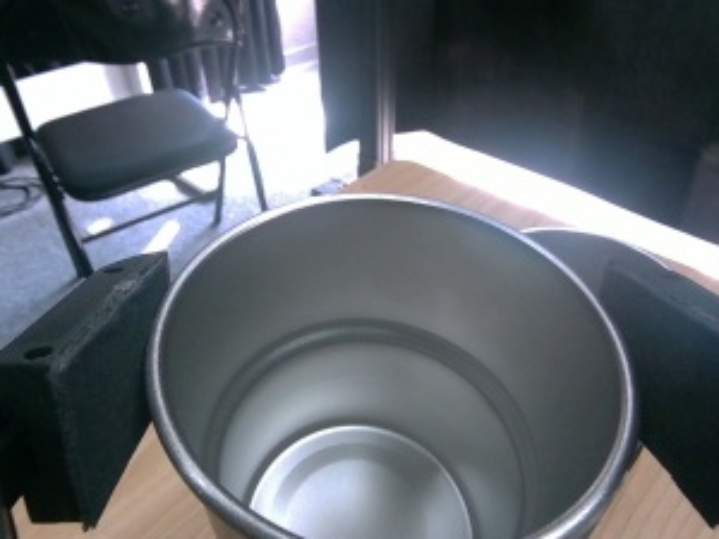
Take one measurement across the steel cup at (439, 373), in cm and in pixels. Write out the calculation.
Real span ≈ 6.7 cm
Edge pixels: (147, 373), (631, 373)
Span in pixels = 631 - 147 = 484 px
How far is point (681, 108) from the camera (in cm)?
109.4
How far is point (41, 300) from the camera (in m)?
1.368
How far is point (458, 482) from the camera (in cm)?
12.0
